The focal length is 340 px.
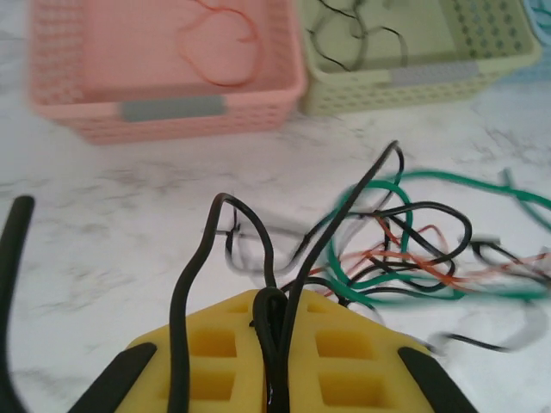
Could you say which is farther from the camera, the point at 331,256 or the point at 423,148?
the point at 423,148

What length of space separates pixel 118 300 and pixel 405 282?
0.262 m

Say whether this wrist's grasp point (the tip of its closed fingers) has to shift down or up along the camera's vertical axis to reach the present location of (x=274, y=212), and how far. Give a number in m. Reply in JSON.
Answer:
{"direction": "up", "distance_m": 0.024}

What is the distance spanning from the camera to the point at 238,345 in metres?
0.066

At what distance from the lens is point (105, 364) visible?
0.281m

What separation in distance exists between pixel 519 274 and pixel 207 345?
36.3 cm

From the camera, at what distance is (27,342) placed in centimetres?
28.1

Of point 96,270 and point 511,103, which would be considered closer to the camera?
point 96,270

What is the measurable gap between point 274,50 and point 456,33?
20.9 centimetres

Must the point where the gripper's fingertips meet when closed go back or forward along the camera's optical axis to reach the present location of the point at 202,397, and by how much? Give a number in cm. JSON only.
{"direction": "back", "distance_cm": 3.6}

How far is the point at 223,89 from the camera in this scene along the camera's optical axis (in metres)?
0.346

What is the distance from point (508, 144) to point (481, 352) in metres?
0.217

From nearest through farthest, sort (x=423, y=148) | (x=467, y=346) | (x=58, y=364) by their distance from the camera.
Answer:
(x=58, y=364) < (x=467, y=346) < (x=423, y=148)

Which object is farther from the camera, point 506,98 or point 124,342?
point 506,98

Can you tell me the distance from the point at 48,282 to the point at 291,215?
0.225 metres

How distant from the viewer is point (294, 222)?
0.322m

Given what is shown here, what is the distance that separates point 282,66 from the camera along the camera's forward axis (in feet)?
1.056

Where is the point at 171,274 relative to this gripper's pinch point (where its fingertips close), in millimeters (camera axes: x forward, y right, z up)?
(207, -93, -33)

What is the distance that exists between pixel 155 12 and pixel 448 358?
456 mm

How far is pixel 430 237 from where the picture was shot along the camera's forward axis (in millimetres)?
328

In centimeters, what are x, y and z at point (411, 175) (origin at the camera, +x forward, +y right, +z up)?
(34.3, 14.0, 3.1)

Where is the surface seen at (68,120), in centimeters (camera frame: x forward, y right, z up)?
(25.1, -15.5, 6.5)

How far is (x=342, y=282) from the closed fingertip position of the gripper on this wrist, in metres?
0.230

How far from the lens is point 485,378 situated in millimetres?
301

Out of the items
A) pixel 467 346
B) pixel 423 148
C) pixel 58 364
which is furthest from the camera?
pixel 423 148

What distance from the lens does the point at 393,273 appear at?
1.041 ft

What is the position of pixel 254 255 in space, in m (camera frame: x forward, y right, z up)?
(0.312, -0.018, -0.047)
